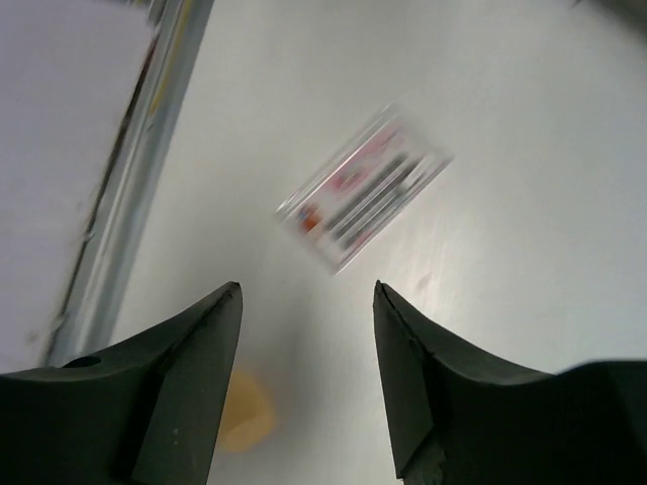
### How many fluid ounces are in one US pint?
One US pint is 16 US fluid ounces.

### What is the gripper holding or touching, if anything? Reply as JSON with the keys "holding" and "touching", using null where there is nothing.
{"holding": null, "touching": null}

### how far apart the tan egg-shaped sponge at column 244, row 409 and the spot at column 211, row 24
0.289 m

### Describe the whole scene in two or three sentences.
A camera looks past two dark gripper fingers at a pale, slightly shiny surface. A clear flat package with pink or red print and dark slim items inside lies on the surface, and a blurry yellow-tan object sits near the left finger. A metal rail runs along the left side, next to a pale panel.

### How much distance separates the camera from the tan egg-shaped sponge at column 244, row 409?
0.250 m

